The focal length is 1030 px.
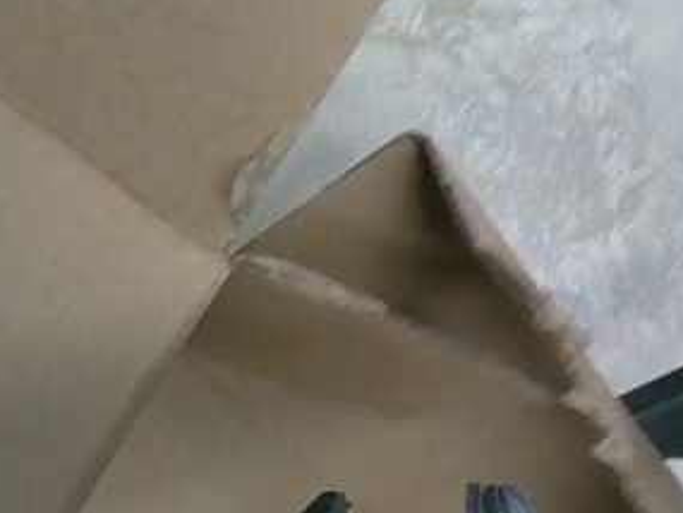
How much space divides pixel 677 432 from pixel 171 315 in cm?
14.5

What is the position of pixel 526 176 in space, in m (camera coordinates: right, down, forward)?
(0.050, -0.021, 0.273)

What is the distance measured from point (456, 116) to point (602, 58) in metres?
0.07

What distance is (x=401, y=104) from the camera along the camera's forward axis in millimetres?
241

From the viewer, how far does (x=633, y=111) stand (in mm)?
309

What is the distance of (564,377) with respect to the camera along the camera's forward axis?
164 millimetres

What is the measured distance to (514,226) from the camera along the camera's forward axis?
10.61 inches

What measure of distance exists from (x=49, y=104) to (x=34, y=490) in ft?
0.14

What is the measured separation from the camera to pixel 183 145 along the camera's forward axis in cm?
12.3

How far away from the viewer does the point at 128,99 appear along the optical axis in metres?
0.12

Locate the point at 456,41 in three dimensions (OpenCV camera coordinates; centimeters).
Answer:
(2.9, -5.2, 25.4)

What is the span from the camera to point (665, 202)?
32.1 cm

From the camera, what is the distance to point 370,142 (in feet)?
0.77

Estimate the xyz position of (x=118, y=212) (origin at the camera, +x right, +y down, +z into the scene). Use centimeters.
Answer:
(-2.5, -0.5, 12.3)

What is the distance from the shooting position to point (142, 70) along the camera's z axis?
0.12 m
